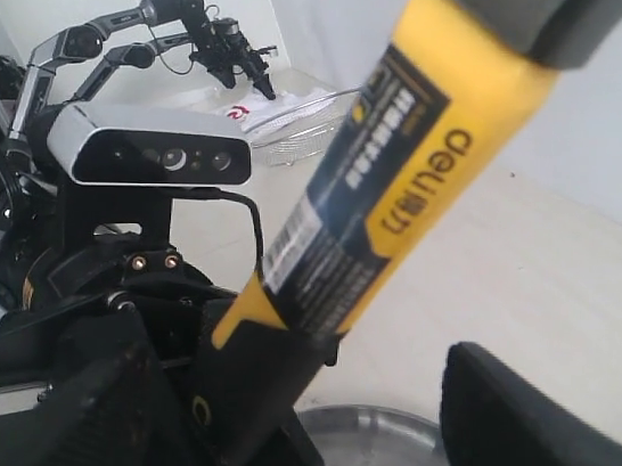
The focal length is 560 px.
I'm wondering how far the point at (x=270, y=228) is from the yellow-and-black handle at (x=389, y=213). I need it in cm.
68.5

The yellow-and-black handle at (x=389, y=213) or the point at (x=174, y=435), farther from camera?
point at (x=174, y=435)

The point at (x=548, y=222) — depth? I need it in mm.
603

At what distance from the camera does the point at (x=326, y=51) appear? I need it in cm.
118.4

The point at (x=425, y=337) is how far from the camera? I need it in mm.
500

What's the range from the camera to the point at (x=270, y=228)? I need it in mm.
785

